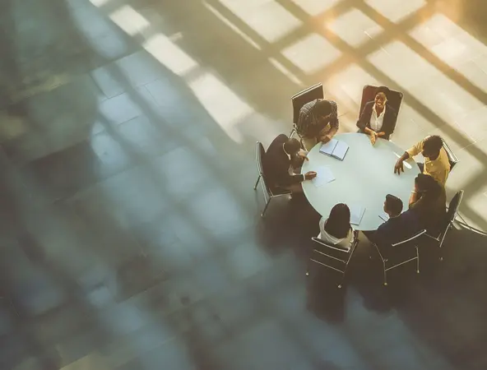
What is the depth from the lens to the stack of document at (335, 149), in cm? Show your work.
Opposite edges: (321, 145), (346, 154)
True span parallel to the image plane ≈ 26.9 cm
Apparent span = sqrt((346 - 321)^2 + (154 - 145)^2) = 27 px
Focal length ≈ 600 px
Distance from the camera = focal length * true span / apparent span = 600 * 26.9 / 27 = 597.8 cm
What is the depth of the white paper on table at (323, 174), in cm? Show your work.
Opposite edges: (312, 179), (334, 179)
True span parallel to the image plane ≈ 23.0 cm
Apparent span = 334 - 312 = 22 px
Distance from the camera = focal length * true span / apparent span = 600 * 23.0 / 22 = 627.3 cm
